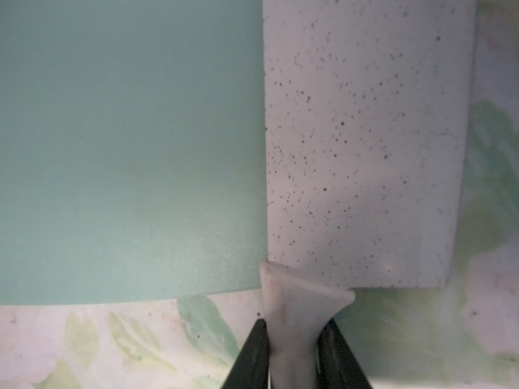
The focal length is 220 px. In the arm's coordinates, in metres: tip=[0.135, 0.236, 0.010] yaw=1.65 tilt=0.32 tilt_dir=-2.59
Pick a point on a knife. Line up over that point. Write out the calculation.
Knife: pixel (361, 151)
Spot straight below the gripper: (289, 324)
Error right in the image ≈ 0.027 m
Error up in the image ≈ 0.069 m
Image right, in the arm's axes = (cos(yaw), sin(yaw)) = (cos(1.65), sin(1.65)) = (-0.079, 0.997)
Image up, in the arm's axes = (-sin(yaw), cos(yaw)) = (-0.997, -0.079)
Move = error right × image right + error up × image up = 0.027 × (-0.079, 0.997) + 0.069 × (-0.997, -0.079) = (-0.071, 0.021) m
Goal = tip + move = (0.135, 0.236) + (-0.071, 0.021) = (0.064, 0.257) m
Length of the move = √((-0.071)² + 0.021²) = 0.074 m
Lined up to begin with (within 0.02 m)? 0.074 ≥ 0.02, so no
